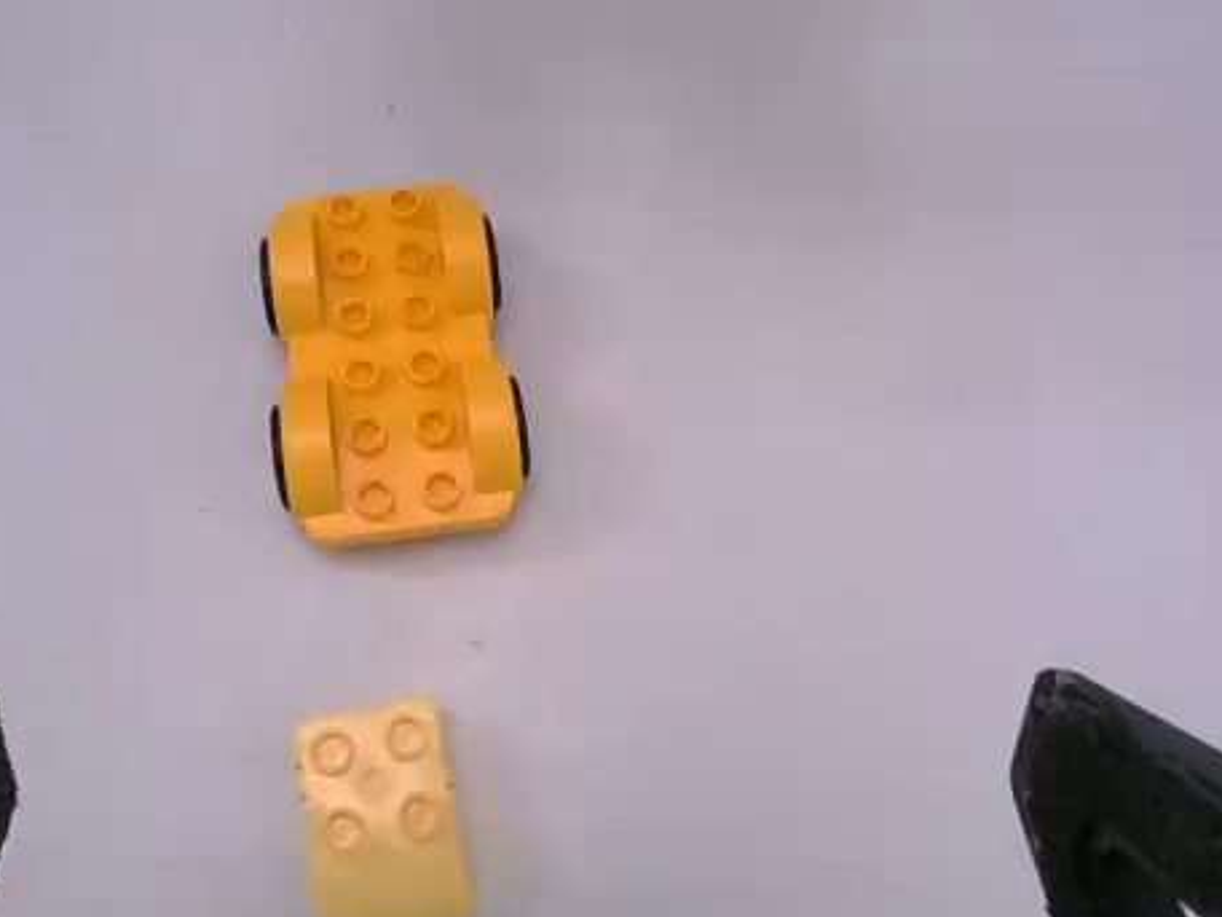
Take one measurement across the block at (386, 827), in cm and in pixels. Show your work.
Physical size ≈ 3.2 cm
Endpoints: (306, 842), (456, 814)
Size in the image = sqrt((456 - 306)^2 + (842 - 814)^2) = 153 px
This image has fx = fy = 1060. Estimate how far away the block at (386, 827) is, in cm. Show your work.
Distance = focal length * physical size / size in the image = 1060 * 3.2 / 153 = 22.2 cm
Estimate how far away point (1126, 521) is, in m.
0.277
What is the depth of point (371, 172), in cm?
31.2
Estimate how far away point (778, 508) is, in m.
0.274
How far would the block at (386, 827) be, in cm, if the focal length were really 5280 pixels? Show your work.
Distance = focal length * physical size / size in the image = 5280 * 3.2 / 153 = 110.4 cm
